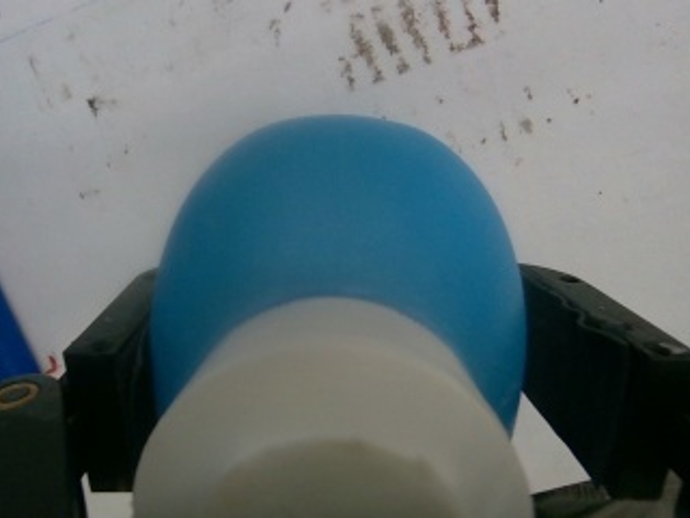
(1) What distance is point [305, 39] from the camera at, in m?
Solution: 0.203 metres
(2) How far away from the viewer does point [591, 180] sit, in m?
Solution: 0.220 metres
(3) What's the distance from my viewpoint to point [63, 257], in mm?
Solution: 222 millimetres
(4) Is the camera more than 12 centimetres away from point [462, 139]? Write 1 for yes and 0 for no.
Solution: 1
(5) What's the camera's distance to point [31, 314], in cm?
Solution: 22.7 centimetres
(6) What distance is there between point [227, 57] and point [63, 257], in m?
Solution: 0.127 metres
